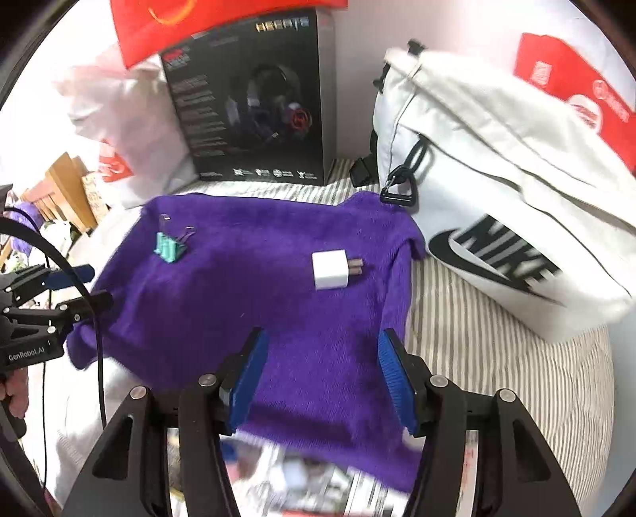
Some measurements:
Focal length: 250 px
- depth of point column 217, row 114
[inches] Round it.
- 10 in
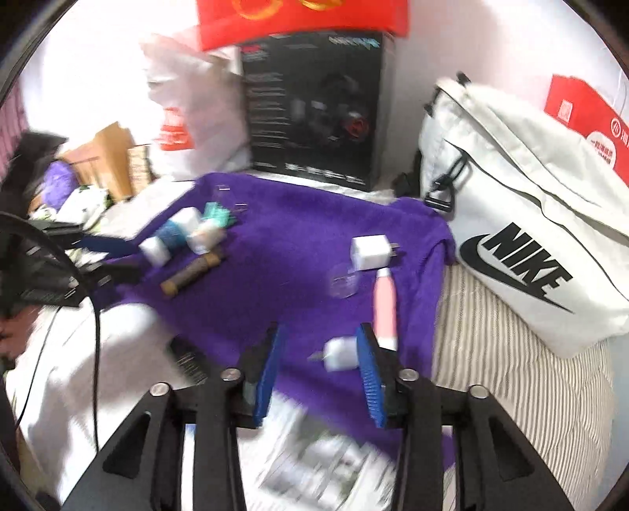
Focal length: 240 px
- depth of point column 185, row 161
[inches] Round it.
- 13 in
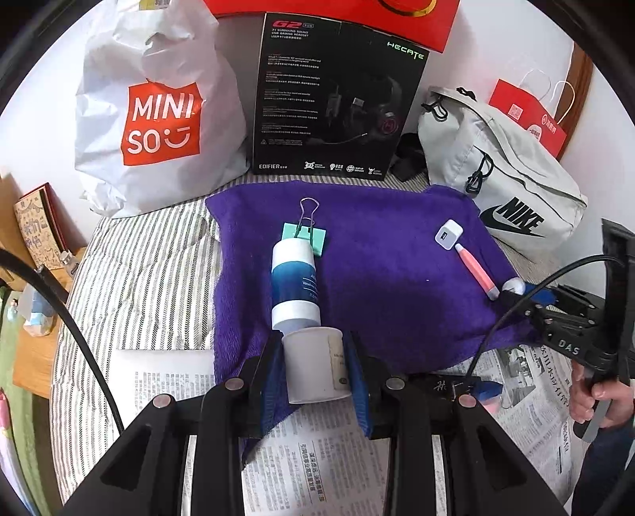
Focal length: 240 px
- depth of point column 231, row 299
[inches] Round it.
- 6 in
